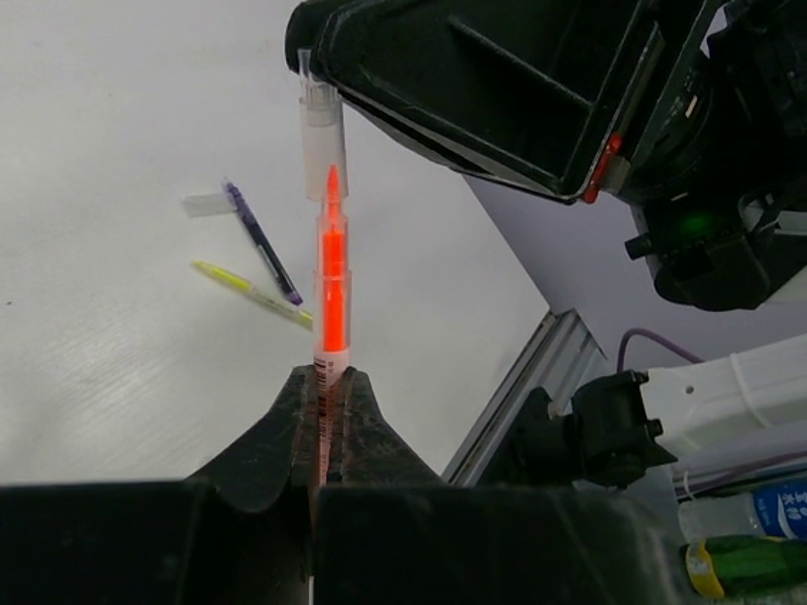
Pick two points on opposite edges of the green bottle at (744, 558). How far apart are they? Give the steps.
Physical span ≈ 6.5 cm
Edges: (744, 537), (744, 595)
Span in the image = 595 - 537 = 58 px
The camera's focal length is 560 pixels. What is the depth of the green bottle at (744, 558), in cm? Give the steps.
Depth = focal length × physical span / span in the image = 560 × 6.5 / 58 = 62.8 cm
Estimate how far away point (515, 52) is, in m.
0.143
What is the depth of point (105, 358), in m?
0.340
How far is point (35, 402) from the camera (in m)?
0.305
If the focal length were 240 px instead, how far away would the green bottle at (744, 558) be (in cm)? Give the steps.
Depth = focal length × physical span / span in the image = 240 × 6.5 / 58 = 26.9 cm
